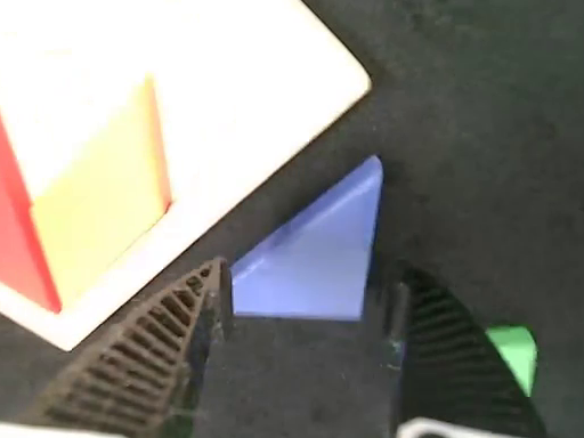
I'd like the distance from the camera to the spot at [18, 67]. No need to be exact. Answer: about 12 cm
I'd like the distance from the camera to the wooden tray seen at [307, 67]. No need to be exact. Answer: about 12 cm
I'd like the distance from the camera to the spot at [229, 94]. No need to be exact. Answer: about 12 cm
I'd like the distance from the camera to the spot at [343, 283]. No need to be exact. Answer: about 15 cm
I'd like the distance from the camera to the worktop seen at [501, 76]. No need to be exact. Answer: about 12 cm
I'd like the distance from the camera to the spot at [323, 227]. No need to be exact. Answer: about 14 cm
